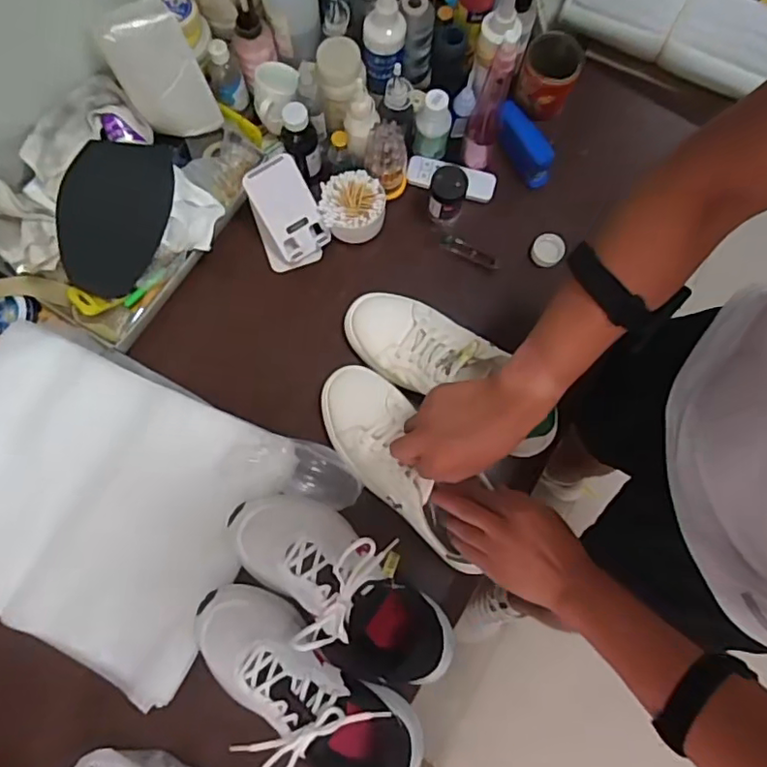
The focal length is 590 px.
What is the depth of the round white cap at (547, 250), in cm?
78.2
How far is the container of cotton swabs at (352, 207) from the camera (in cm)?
76.7
